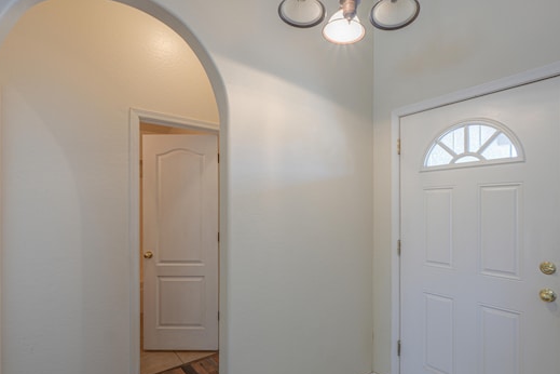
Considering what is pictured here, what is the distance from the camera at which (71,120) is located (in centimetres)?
206

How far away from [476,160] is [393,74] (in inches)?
35.2

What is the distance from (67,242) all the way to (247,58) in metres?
1.72

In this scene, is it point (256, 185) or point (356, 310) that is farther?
point (356, 310)

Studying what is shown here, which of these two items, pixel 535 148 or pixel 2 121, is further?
pixel 2 121

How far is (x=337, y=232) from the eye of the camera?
1.96 m

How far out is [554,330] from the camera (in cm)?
130

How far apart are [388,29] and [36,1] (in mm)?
1470

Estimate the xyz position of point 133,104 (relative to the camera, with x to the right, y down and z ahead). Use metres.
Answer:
(-1.11, -0.63, 2.26)

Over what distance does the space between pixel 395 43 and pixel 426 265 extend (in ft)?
5.36

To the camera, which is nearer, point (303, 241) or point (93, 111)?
point (303, 241)

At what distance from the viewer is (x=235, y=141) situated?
1.53 meters

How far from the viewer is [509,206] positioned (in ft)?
4.83

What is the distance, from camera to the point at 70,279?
79.6 inches

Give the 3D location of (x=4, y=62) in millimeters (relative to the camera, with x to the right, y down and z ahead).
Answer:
(-1672, -760, 1880)

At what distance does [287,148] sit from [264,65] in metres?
0.50

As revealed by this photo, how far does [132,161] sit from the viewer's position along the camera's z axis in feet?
7.36

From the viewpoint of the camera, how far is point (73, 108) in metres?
2.07

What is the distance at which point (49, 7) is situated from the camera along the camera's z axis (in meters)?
2.00

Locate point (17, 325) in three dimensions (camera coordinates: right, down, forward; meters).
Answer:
(-1.62, 0.87, 1.86)

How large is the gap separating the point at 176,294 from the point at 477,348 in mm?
2451
